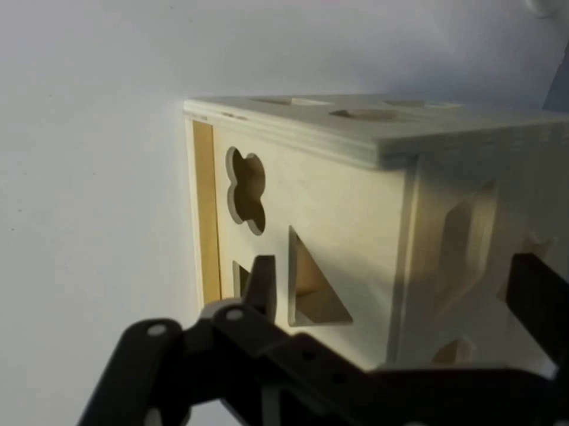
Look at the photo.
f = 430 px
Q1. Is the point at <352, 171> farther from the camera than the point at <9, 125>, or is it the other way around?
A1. The point at <9, 125>

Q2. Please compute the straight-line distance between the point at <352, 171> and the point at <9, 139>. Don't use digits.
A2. Six inches

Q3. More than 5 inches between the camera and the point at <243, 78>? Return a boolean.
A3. True

